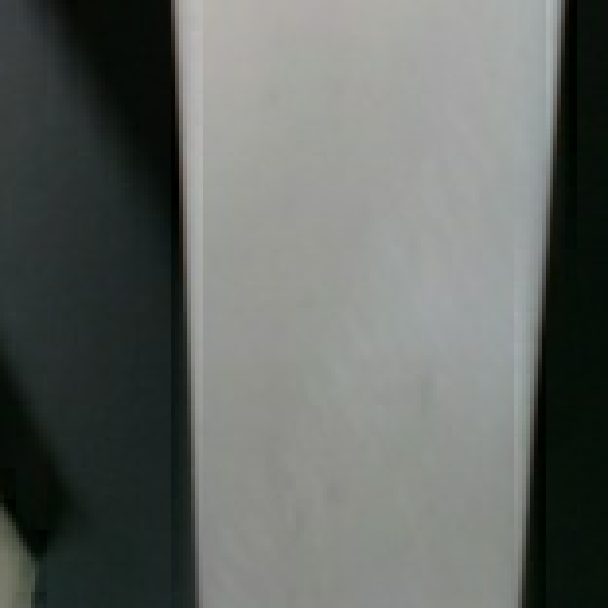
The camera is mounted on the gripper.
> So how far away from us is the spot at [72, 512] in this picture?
I'd say 18 cm.
